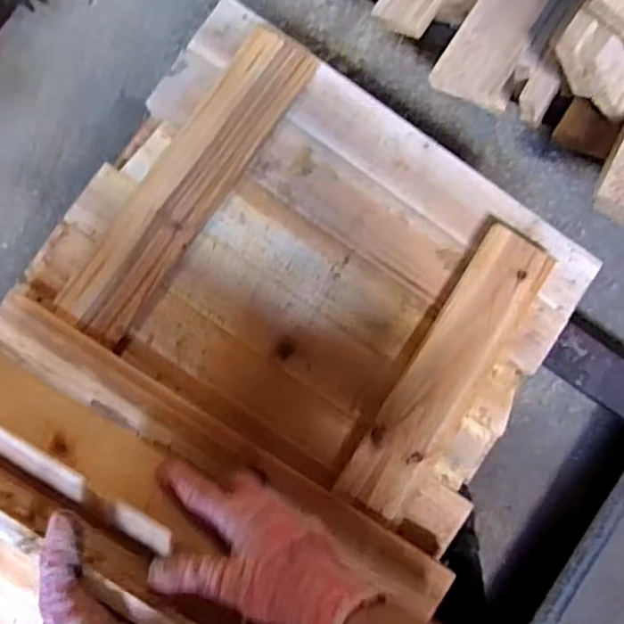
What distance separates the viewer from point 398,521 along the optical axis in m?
0.631

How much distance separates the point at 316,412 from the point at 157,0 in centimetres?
65.0

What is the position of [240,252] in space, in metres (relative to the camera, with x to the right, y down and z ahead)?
(-0.073, -0.060, 0.646)

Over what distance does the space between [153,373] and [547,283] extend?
41.8cm

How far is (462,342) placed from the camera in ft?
2.100

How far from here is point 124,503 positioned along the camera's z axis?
0.473 metres

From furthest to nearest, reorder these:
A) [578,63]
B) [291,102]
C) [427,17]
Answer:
[427,17] > [291,102] > [578,63]

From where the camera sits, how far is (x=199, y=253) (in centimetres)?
64.0

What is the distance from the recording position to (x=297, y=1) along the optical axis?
0.940m

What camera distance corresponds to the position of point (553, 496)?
94.4 cm

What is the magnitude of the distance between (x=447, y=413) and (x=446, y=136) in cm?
48.8

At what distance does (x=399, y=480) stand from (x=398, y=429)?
0.050 m

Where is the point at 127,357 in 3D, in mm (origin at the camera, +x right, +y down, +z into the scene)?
(-182, 45, 630)

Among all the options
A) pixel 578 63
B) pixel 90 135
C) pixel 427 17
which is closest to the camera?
pixel 578 63

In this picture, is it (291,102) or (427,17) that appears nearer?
(291,102)

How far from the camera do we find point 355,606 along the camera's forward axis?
41.8cm

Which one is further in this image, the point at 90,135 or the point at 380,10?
the point at 90,135

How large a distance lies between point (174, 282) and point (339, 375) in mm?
191

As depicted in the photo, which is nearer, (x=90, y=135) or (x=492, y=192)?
(x=492, y=192)

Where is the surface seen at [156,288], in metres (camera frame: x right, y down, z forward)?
(-0.154, -0.023, 0.631)

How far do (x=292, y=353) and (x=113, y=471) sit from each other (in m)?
0.224

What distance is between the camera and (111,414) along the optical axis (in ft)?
1.945

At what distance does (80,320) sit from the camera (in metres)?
0.612
